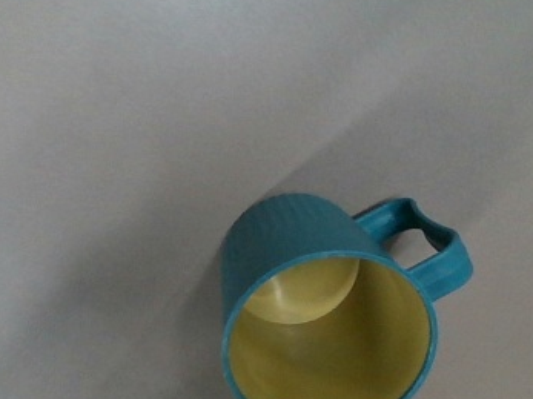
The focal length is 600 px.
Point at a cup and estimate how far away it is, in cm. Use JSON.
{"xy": [329, 335], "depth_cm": 30.9}
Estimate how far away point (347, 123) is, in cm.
29.5
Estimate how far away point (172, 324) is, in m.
0.330
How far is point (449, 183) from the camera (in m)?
0.307
